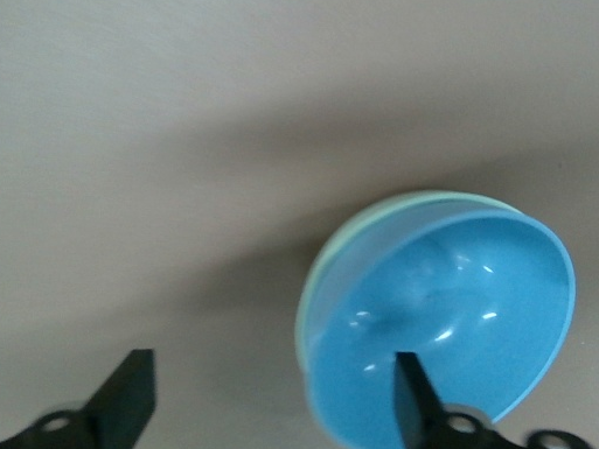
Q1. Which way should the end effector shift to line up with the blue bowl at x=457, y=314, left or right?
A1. From what I can see, right.

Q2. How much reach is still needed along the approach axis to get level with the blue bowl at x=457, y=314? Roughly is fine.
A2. 9 cm.

